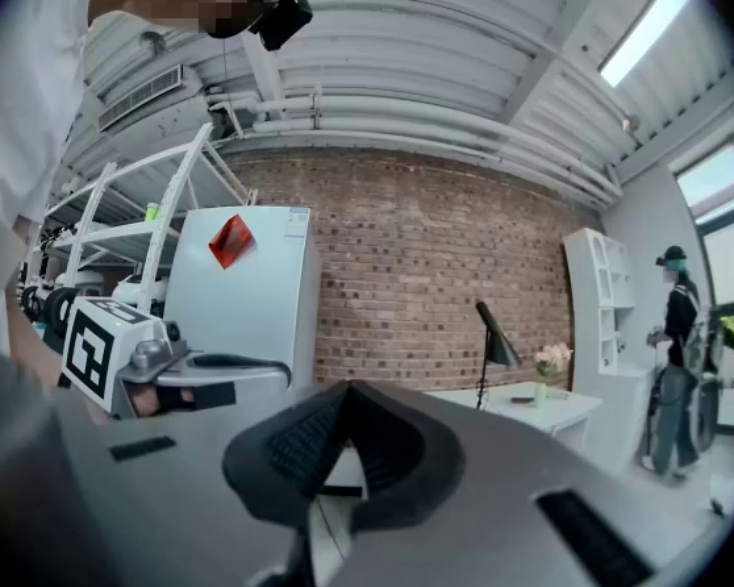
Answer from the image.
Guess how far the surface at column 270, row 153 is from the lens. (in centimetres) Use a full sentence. Along the camera's viewing axis, the surface at column 270, row 153 is 134.4 cm out.
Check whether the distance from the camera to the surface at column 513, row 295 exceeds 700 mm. yep
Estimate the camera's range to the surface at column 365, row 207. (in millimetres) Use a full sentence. The estimated depth of the surface at column 365, row 207 from the camera is 1321 mm.
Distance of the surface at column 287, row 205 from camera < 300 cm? yep
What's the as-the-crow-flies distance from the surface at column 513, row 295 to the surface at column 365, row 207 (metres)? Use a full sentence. A string stretched from the surface at column 513, row 295 to the surface at column 365, row 207 would measure 1.277 m.
